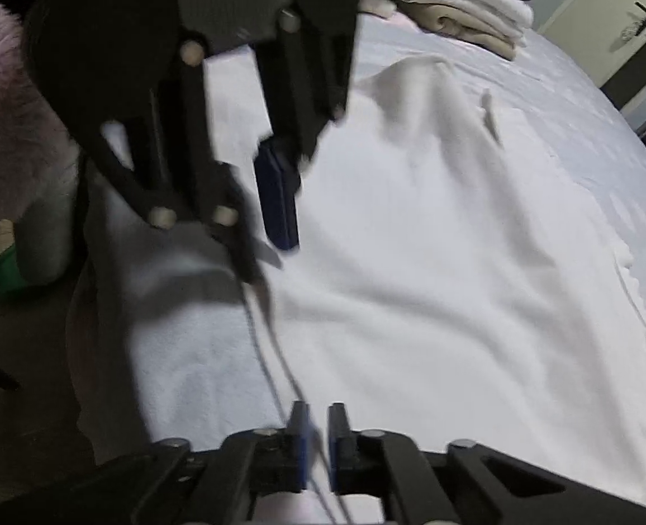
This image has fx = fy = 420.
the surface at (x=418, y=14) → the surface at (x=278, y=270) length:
52.6 centimeters.
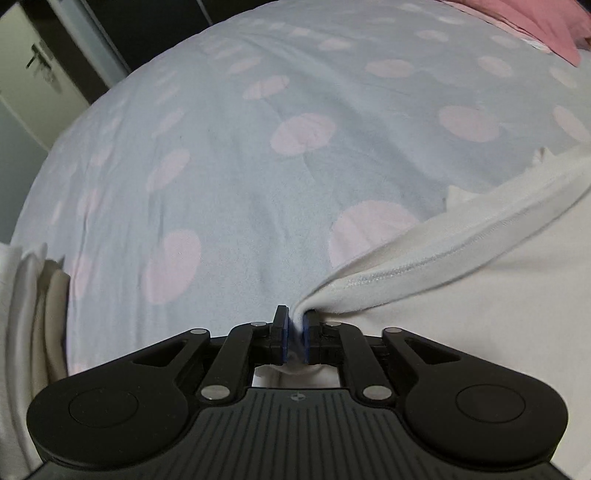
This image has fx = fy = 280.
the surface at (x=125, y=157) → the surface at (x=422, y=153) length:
42.8 centimeters.
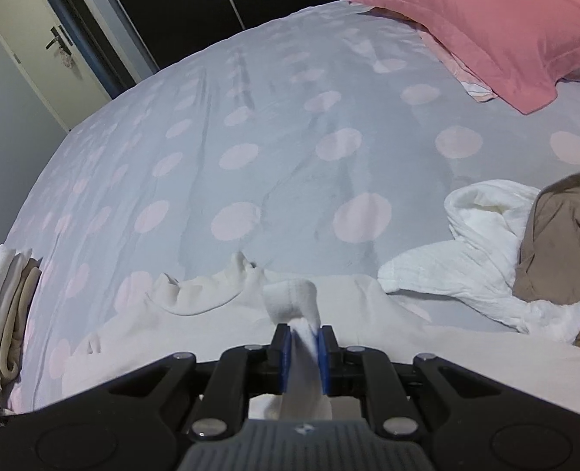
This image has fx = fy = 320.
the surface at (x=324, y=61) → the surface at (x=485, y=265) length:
62.6 centimeters.
